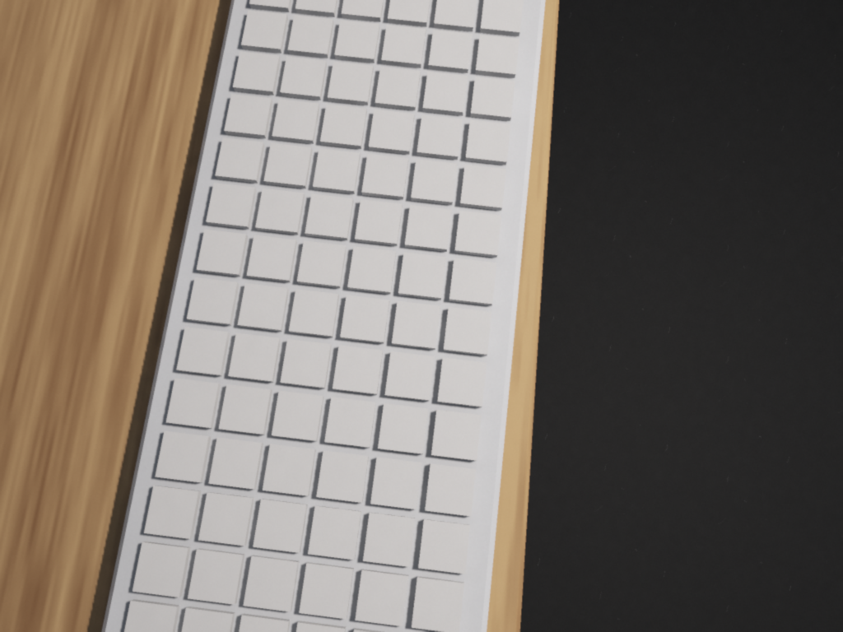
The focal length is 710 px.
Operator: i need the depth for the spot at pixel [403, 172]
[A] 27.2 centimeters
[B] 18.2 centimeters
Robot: A
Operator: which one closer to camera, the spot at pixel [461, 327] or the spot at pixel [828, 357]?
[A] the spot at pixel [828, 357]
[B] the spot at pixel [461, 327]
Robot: B
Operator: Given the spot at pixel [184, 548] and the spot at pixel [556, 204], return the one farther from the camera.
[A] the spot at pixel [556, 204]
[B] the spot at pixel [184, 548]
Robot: A
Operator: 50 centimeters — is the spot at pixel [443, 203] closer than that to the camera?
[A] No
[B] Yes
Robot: B
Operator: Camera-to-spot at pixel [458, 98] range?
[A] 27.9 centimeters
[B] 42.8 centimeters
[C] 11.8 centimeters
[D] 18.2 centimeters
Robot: A
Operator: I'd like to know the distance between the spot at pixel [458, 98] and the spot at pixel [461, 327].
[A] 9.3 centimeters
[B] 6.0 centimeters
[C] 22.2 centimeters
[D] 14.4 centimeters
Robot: A
